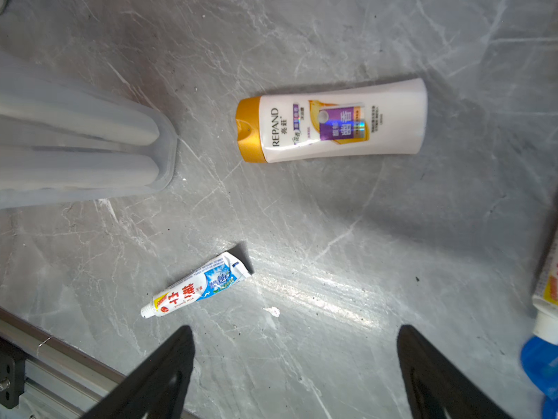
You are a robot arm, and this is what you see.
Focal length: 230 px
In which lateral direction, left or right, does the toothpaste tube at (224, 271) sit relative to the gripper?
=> Left!
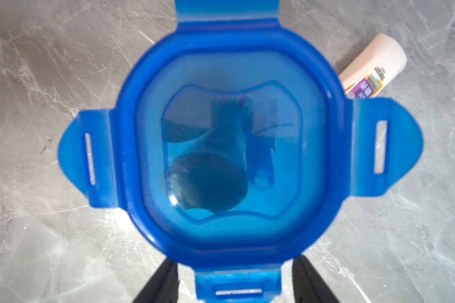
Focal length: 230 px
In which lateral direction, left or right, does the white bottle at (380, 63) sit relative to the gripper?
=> Right!
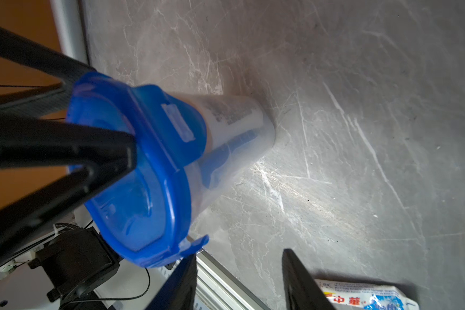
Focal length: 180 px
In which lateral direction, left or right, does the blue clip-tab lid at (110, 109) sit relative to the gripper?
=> Left!
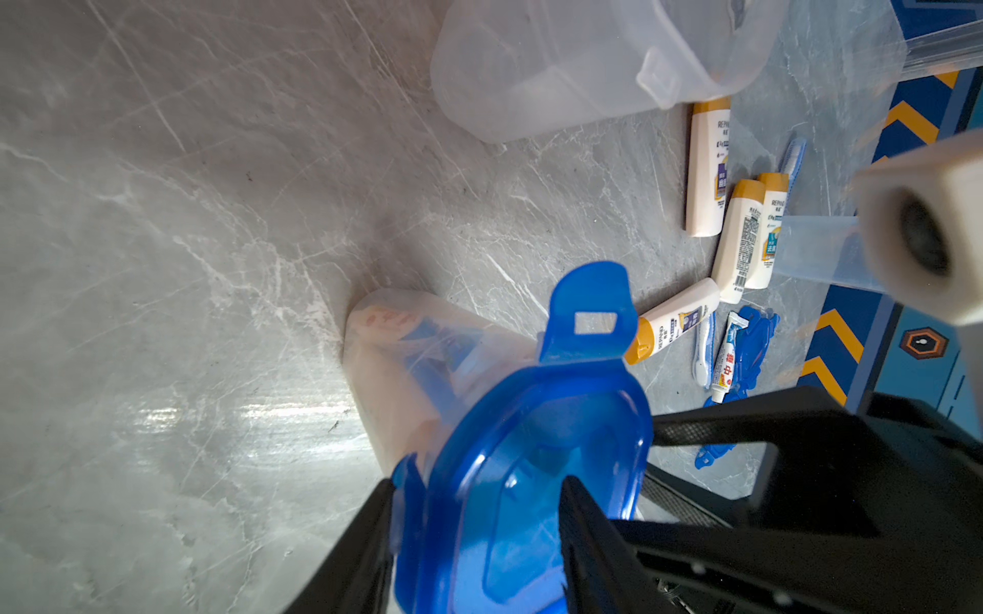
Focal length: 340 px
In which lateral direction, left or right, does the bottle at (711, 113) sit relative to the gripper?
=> Right!
